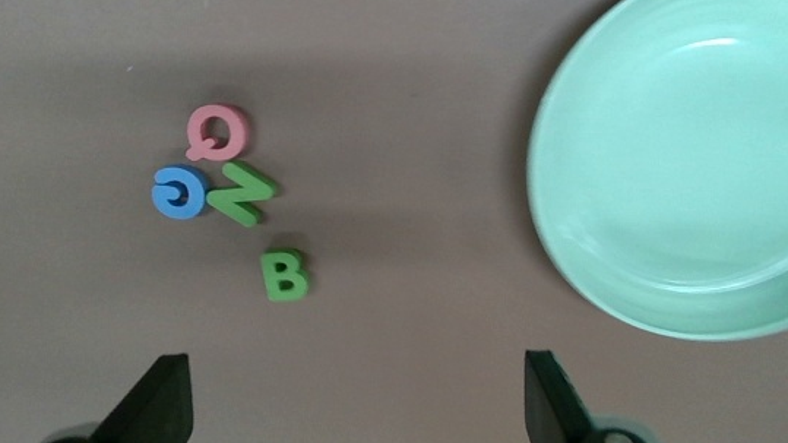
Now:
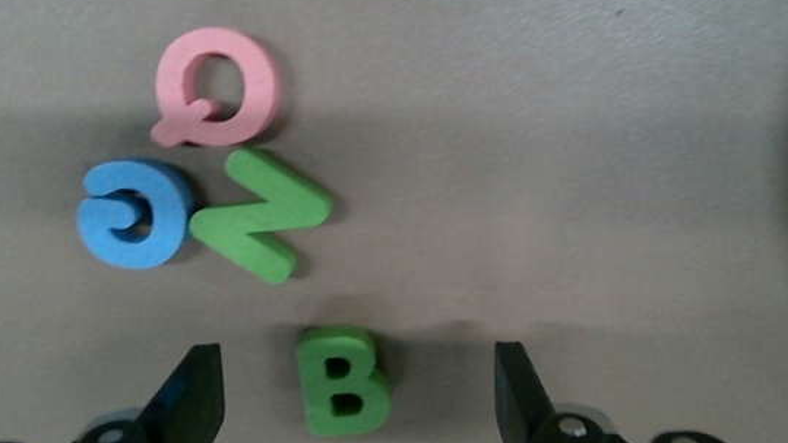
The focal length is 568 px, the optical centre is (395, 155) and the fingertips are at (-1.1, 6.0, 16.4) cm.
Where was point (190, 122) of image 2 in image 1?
[204, 149]
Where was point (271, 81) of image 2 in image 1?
[243, 130]
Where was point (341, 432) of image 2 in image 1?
[284, 298]
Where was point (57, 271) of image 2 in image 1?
[142, 219]
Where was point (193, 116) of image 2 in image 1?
[205, 146]
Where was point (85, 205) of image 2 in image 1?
[155, 188]
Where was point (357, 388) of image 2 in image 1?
[290, 277]
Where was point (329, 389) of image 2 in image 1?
[277, 277]
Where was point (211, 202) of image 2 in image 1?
[216, 186]
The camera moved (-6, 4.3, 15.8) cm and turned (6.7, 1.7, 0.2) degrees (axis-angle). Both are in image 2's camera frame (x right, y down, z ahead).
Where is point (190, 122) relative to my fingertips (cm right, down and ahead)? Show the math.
Same point in image 1: (204, 149)
Lens distortion: small
Without the rotation = (204, 149) rotated by (-6.7, -1.7, -0.2) degrees = (184, 217)
Shift in y = 217 - 122 = 95 px
Pixels from centre = 217 - 155 = 62 px
Depth = (focal length · move down - pixels from centre · move ahead) / shift = (568 · 4.3 - 62 · 15.8) / 95 = (2442.4 - 979.6) / 95 = 1462.8 / 95 = 15.4 cm
Right of the camera = (x - centre x) · depth / focal length = (190 - 395) · 15.4 / 568 = -5.6 cm
Down from the camera = (y - centre y) · depth / focal length = (122 - 155) · 15.4 / 568 = -0.9 cm
Offset = (right, down, depth) - fingertips = (-5.6, -0.9, 15.4) - (-1.1, 6.0, 16.4) = (-4.5, -6.9, -1.0) cm
Between the fingers? no
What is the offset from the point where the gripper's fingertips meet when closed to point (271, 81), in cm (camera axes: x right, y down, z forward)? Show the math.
Same point in image 1: (243, 130)
Lens distortion: small
Without the rotation = (243, 130) rotated by (-6.7, -1.7, -0.2) degrees = (225, 197)
Shift in y = 197 - 81 = 116 px
Pixels from centre = 197 - 155 = 42 px
Depth = (focal length · move down - pixels from centre · move ahead) / shift = (568 · 4.3 - 42 · 15.8) / 116 = (2442.4 - 663.6) / 116 = 1778.8 / 116 = 15.3 cm
Right of the camera = (x - centre x) · depth / focal length = (271 - 395) · 15.3 / 568 = -3.3 cm
Down from the camera = (y - centre y) · depth / focal length = (81 - 155) · 15.3 / 568 = -2.0 cm
Offset = (right, down, depth) - fingertips = (-3.3, -2.0, 15.3) - (-1.1, 6.0, 16.4) = (-2.2, -8.0, -1.1) cm
Between the fingers? no
